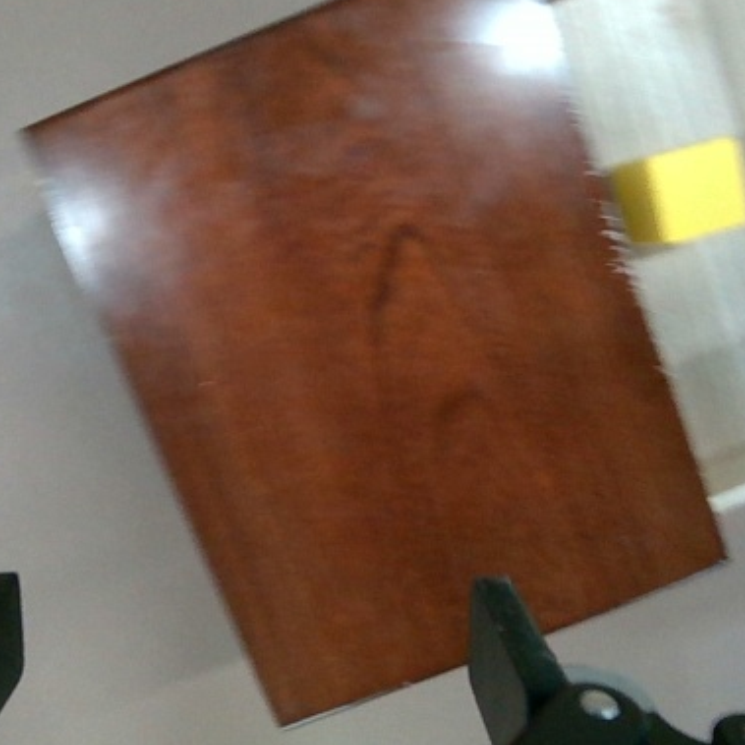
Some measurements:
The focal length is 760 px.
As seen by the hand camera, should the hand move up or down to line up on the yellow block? up
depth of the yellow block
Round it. 43cm
